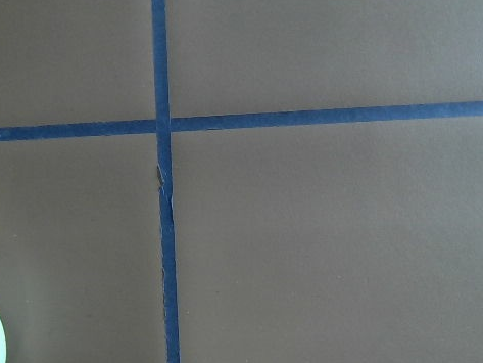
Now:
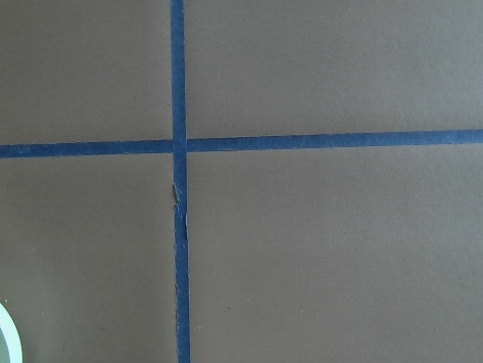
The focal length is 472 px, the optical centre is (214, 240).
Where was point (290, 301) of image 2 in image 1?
[280, 283]
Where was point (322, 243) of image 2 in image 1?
[312, 223]
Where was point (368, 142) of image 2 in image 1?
[358, 117]
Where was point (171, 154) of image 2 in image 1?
[154, 134]
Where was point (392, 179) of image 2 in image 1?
[384, 155]
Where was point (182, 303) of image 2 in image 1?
[169, 287]
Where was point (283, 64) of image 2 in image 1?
[268, 38]
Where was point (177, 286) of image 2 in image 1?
[164, 271]
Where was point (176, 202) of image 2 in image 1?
[161, 184]
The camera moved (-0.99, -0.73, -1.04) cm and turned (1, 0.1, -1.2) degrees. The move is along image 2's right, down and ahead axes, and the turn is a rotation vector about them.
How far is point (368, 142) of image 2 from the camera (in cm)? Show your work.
Match in image 1: (358, 117)
Lens distortion: small
With the camera's turn undone = (358, 117) rotated by (-1, -0.1, 1.2) degrees = (359, 129)
Parallax in y = 129 - 142 = -13 px
Pixels from centre = 129 - 240 = -111 px
Depth = (focal length × move down - pixels from centre × move ahead) / parallax = (472 × (-0.73) - (-111) × (-1.04)) / (-13) = (-344.56 - 115.44) / (-13) = -460 / (-13) = 35.4 cm
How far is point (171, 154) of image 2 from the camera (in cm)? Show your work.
Match in image 1: (154, 134)
Lens distortion: small
With the camera's turn undone = (154, 134) rotated by (-1, -0.1, 1.2) degrees = (156, 141)
Parallax in x = 156 - 171 = -15 px
Pixels from centre = 156 - 214 = -58 px
Depth = (focal length × move right - pixels from centre × move ahead) / parallax = (472 × (-0.99) - (-58) × (-1.04)) / (-15) = (-467.28 - 60.32) / (-15) = -527.6 / (-15) = 35.2 cm
